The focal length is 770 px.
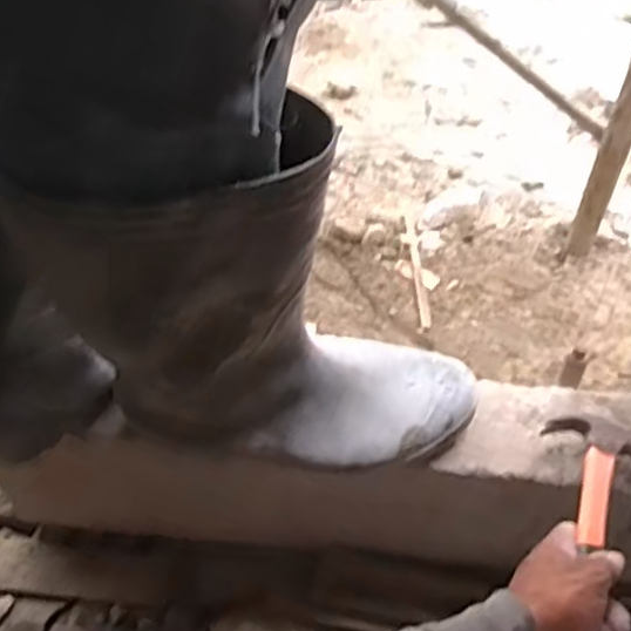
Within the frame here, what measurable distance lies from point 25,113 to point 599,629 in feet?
1.442

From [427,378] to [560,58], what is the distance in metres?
1.173

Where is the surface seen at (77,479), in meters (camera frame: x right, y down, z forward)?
(-0.235, 0.164, 0.841)

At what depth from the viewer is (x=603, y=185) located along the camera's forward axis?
1054 millimetres

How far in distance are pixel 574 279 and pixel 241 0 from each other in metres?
0.953

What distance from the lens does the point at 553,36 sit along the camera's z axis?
163.5 cm

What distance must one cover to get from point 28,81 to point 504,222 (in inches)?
40.22

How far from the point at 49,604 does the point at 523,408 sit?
0.508 meters

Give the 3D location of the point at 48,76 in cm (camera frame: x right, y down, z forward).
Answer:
(-9.9, -9.1, 30.5)

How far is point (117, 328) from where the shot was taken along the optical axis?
0.463 metres

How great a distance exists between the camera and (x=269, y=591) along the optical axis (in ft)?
2.609

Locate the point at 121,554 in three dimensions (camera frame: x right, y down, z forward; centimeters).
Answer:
(-19.6, 24.7, 85.9)

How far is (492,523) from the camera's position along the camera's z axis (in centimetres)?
72.2

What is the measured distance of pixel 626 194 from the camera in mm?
1256

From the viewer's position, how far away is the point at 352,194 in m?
1.266

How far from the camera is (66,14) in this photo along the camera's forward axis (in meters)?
0.286

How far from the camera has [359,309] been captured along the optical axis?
1103mm
